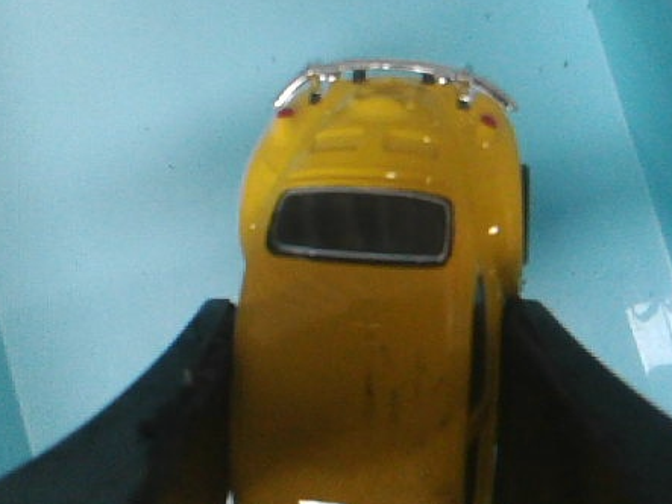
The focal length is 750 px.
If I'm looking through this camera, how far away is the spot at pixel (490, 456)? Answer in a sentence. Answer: I'd say 10.9 cm.
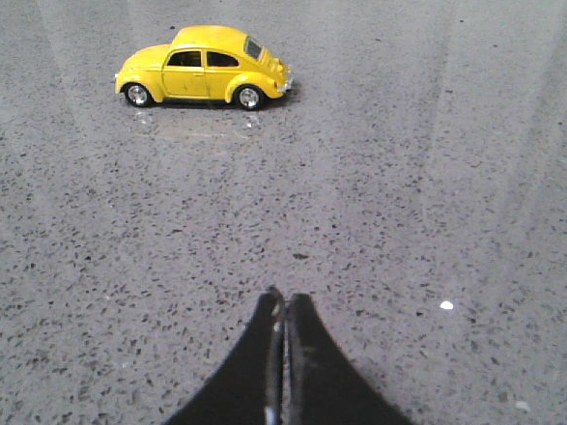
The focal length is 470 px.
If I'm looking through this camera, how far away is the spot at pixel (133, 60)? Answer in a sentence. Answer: I'd say 29.7 cm.
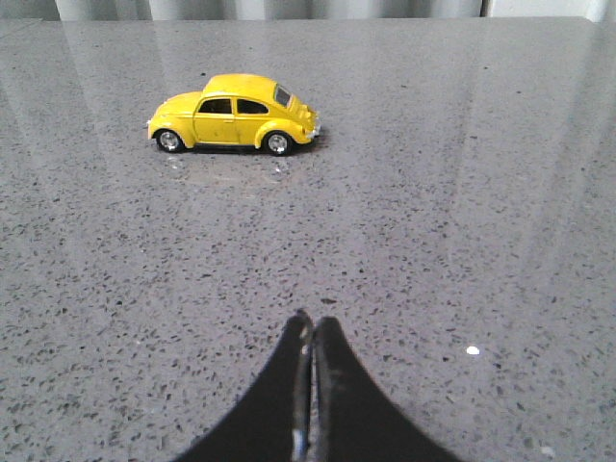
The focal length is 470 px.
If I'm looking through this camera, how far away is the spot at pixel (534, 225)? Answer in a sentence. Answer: I'd say 23.2 cm.
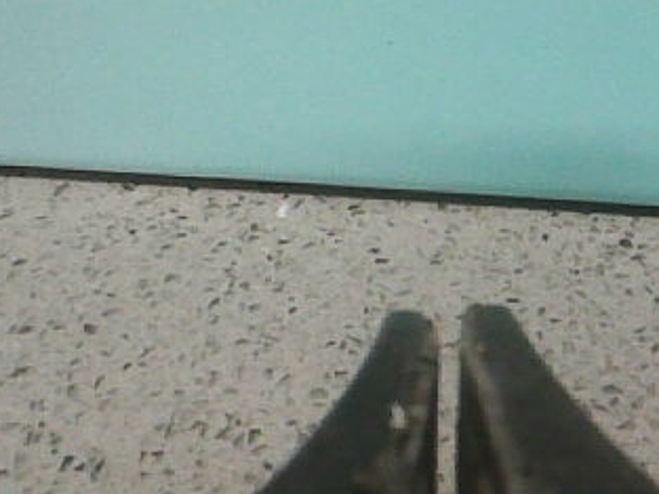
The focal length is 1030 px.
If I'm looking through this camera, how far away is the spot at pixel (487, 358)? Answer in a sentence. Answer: I'd say 9.8 cm.
